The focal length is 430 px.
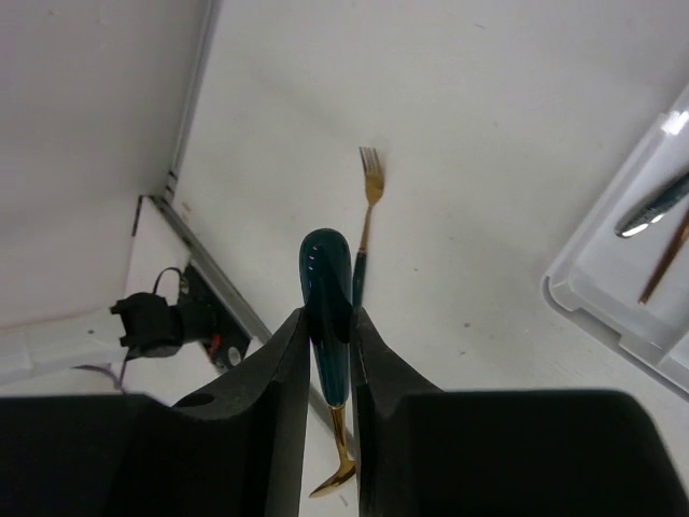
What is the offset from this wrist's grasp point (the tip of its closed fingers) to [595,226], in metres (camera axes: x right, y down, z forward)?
(0.180, -0.044, 0.147)

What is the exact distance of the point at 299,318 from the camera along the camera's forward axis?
0.422 feet

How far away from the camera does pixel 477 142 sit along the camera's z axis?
357mm

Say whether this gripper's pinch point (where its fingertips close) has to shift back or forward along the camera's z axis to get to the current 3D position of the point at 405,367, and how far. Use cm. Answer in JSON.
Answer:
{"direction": "back", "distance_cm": 5.9}

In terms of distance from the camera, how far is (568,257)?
0.305 meters

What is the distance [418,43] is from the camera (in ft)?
1.263

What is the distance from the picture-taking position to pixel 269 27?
0.520 metres

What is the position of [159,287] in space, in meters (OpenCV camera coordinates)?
(-0.350, 0.048, 0.795)

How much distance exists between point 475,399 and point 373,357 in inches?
2.51

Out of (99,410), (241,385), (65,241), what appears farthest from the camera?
(65,241)

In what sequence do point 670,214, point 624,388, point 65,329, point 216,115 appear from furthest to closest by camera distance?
point 216,115
point 65,329
point 624,388
point 670,214

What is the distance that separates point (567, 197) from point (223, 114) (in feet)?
1.570

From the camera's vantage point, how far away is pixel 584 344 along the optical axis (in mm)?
316

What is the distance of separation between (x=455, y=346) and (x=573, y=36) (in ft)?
0.860

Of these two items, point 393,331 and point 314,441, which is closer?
point 393,331

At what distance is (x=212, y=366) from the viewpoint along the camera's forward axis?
69.2 cm

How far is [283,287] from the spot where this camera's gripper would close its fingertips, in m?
0.411

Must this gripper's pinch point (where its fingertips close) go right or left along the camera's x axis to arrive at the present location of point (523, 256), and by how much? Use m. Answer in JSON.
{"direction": "right", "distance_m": 0.147}

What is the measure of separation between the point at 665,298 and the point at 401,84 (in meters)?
0.279

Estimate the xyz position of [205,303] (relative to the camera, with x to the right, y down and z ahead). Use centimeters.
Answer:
(-21.8, 6.4, 65.5)

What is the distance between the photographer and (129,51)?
0.662m

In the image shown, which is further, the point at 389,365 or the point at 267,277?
the point at 267,277

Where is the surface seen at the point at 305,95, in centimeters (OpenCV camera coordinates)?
(-4.8, -19.2, 49.1)

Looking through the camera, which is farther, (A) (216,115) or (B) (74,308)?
(B) (74,308)

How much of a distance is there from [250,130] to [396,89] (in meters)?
0.241

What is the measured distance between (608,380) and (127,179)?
2.623ft

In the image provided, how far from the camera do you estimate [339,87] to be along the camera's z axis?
454 millimetres
